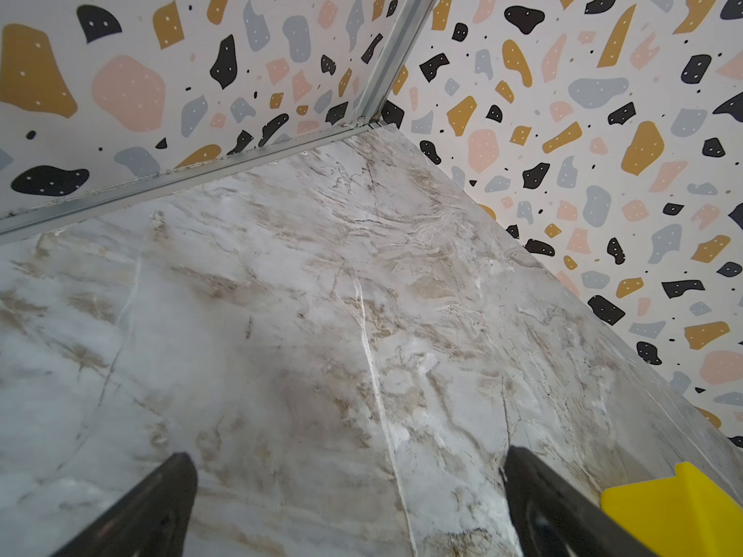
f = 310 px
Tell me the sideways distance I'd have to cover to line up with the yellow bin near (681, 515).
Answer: Right 25.2 centimetres
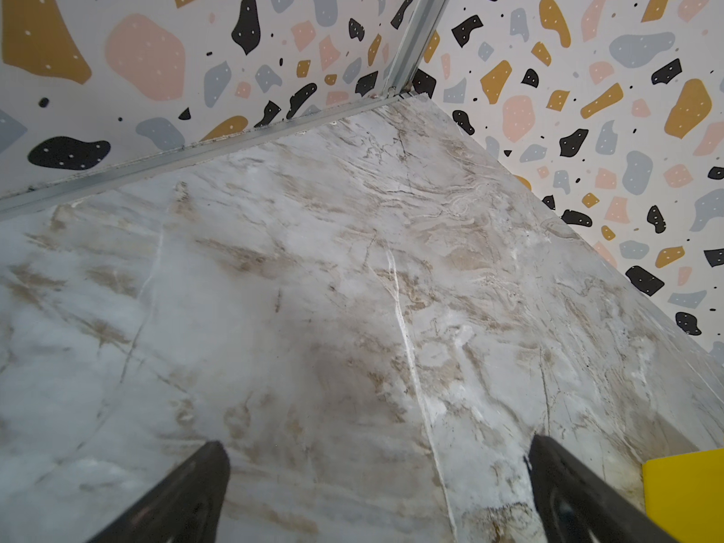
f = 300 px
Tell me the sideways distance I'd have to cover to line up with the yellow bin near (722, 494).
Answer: Right 25.4 centimetres
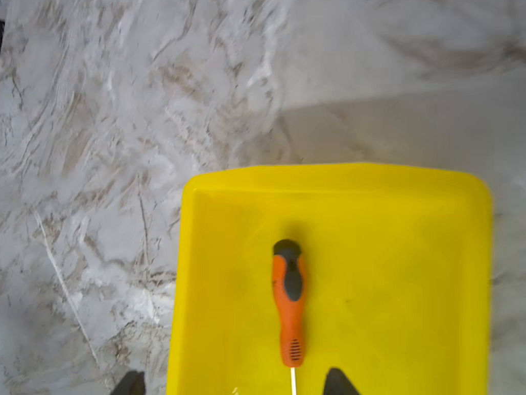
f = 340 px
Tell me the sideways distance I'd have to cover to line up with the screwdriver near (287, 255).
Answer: Right 3.9 centimetres
